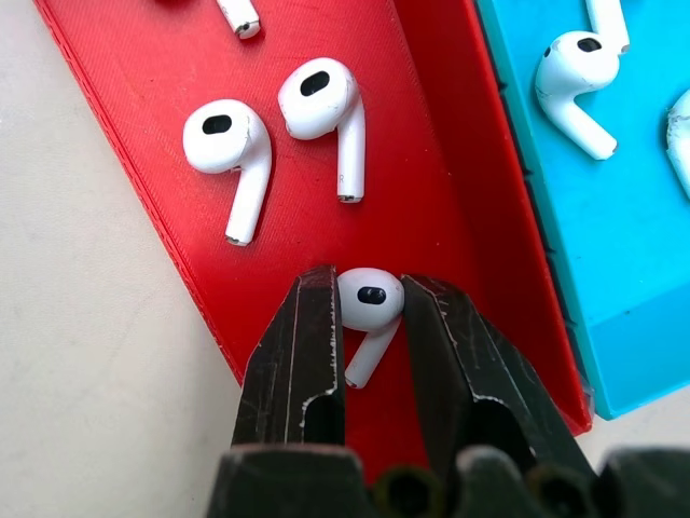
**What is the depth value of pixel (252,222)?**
approximately 9.6 centimetres

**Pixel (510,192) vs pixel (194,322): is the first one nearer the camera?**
yes

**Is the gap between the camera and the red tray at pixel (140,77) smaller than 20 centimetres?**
yes

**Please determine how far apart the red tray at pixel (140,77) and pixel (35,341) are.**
approximately 6.8 centimetres

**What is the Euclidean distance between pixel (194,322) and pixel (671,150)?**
approximately 13.0 centimetres

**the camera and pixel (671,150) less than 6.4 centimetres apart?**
no

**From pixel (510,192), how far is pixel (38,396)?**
approximately 12.1 centimetres

